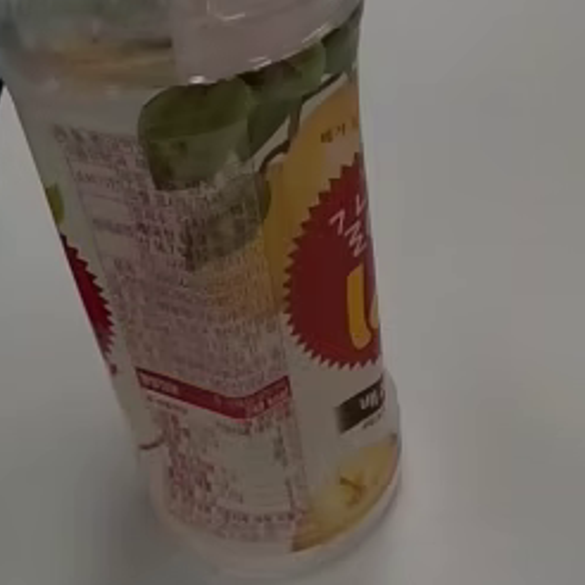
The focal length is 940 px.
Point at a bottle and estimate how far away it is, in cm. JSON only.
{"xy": [177, 20], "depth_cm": 13.8}
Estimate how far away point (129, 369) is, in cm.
19.1
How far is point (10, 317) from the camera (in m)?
0.297
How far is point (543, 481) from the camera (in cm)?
23.4
